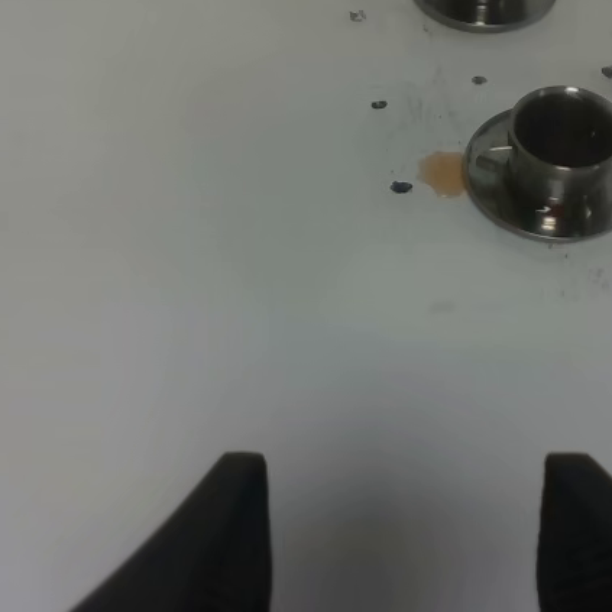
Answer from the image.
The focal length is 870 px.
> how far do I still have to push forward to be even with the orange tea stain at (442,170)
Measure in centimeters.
34.4 cm.
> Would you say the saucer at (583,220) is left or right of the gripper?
Right.
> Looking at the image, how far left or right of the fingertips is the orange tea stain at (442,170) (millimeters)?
Right by 28 mm.
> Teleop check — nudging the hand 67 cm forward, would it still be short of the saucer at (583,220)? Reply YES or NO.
NO.
